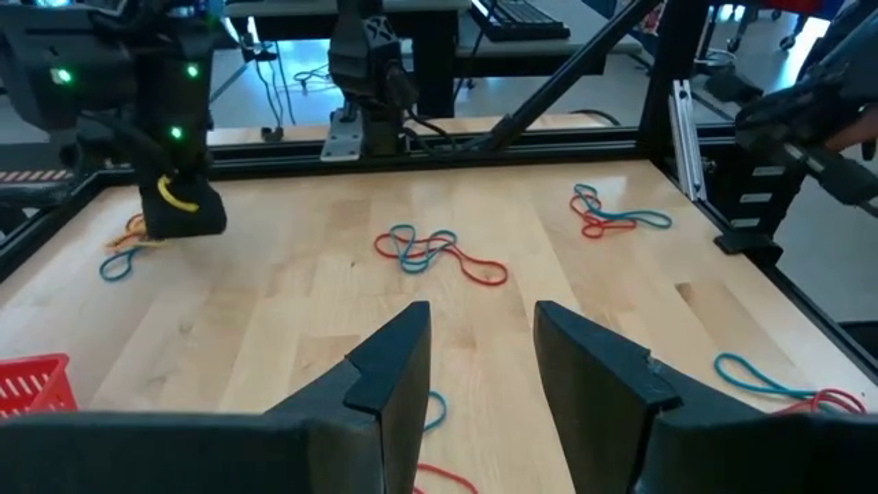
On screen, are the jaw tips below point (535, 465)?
no
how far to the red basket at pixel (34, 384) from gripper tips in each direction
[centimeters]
27.1cm to the left, 12.1cm down, 13.8cm forward
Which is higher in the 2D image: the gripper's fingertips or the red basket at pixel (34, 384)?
the gripper's fingertips
